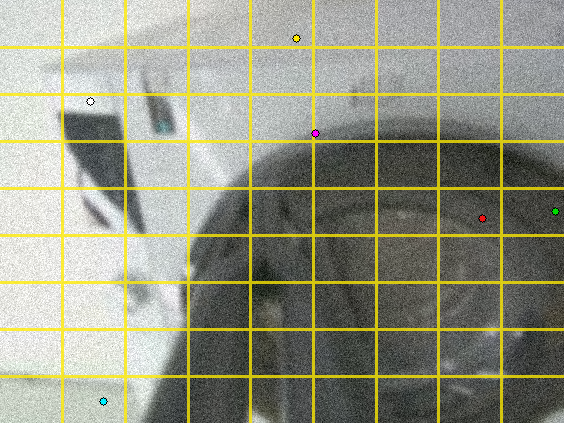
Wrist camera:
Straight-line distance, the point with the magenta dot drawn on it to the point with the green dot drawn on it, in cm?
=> 23.1 centimetres.
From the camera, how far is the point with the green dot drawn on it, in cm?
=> 39.8 centimetres.
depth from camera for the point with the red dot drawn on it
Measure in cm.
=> 42.4 centimetres.
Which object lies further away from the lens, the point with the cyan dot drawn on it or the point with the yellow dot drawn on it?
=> The point with the cyan dot drawn on it.
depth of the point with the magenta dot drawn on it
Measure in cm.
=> 42.2 centimetres.
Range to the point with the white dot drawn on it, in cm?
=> 43.5 centimetres.
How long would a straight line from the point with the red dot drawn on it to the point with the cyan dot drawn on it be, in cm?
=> 158.6 centimetres.
